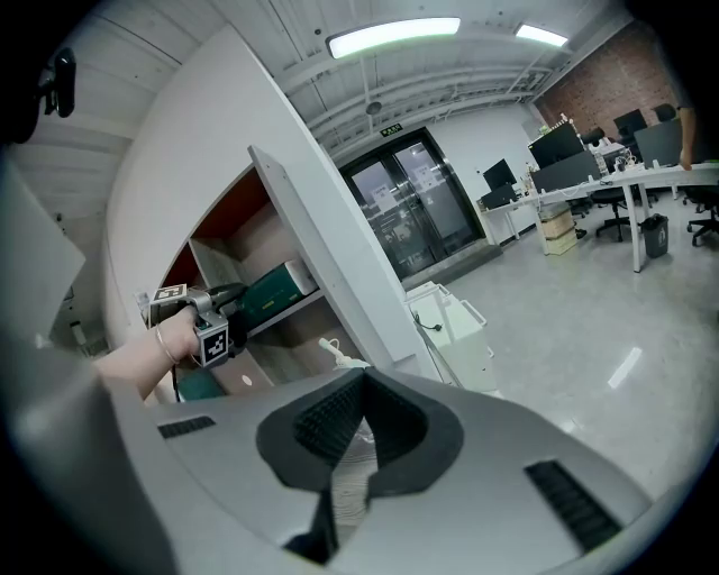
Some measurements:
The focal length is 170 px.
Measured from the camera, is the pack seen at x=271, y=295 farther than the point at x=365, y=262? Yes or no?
no
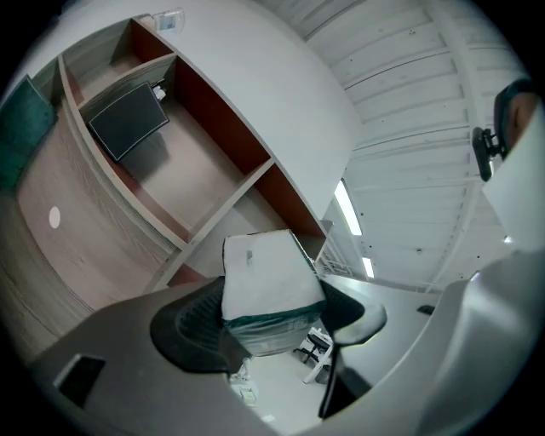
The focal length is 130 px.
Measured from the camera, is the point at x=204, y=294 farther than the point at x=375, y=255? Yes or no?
no
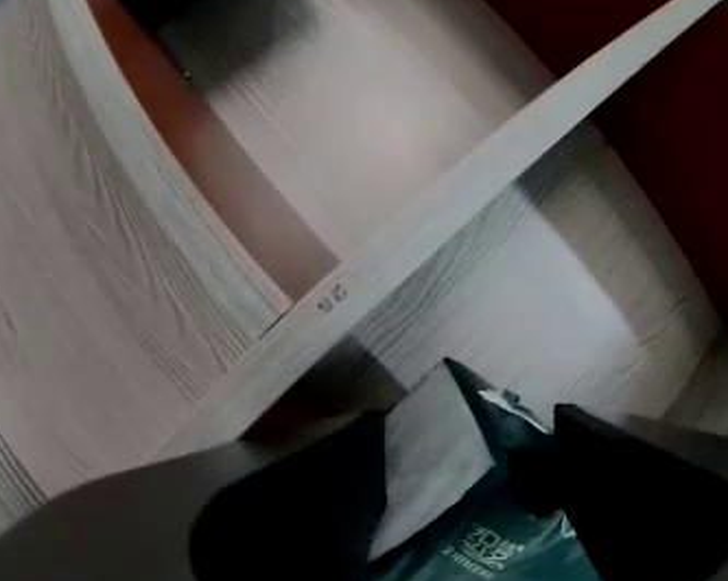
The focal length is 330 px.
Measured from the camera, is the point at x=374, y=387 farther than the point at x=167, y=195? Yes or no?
yes
